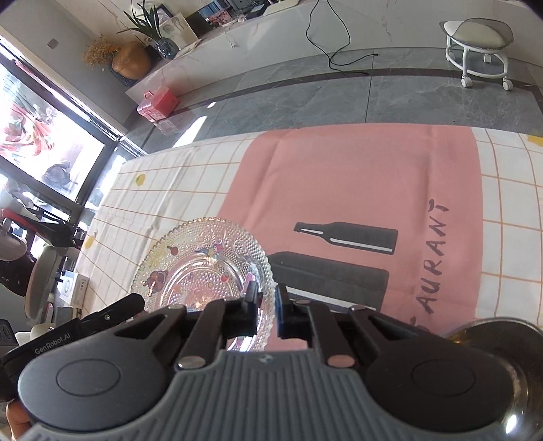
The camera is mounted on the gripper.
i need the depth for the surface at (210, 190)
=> 33.4 centimeters
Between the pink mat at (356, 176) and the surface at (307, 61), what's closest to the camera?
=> the pink mat at (356, 176)
